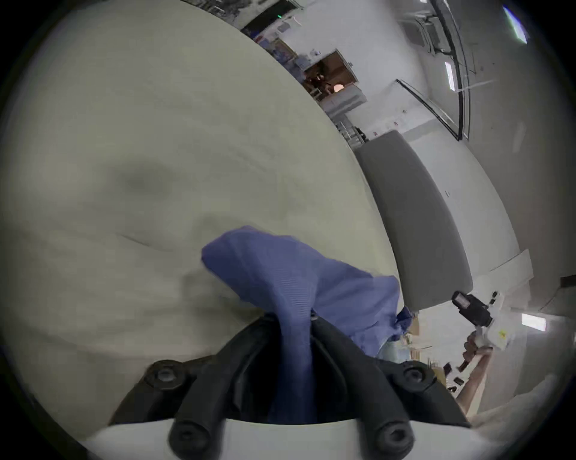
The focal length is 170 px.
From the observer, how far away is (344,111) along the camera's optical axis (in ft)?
17.55

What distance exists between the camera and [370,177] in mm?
1291

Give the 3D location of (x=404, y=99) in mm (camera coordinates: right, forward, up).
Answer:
(5430, 5144, 6116)

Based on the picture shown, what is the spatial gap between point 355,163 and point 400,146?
529mm

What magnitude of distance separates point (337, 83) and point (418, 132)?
4.28 meters

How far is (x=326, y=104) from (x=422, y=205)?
671.3cm

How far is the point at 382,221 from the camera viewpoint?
113.0 cm

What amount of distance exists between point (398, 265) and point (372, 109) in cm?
828.1

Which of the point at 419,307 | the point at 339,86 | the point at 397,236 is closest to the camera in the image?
the point at 419,307

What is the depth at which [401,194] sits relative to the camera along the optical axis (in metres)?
1.08

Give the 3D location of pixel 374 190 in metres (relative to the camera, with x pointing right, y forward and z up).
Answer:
(0.691, 1.243, 0.319)

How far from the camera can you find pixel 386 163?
1212 millimetres

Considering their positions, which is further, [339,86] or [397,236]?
[339,86]

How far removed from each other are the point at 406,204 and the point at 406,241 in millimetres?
275

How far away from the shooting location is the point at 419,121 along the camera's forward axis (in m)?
5.16

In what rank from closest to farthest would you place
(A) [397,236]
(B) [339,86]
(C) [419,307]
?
1. (C) [419,307]
2. (A) [397,236]
3. (B) [339,86]

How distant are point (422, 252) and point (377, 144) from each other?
103.3cm

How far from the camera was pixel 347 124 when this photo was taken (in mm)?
5784

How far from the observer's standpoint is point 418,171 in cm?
101.1

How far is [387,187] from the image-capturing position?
45.96 inches

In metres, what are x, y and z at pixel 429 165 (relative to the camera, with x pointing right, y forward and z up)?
(5.977, 5.292, 2.779)

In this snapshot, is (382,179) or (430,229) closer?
(430,229)
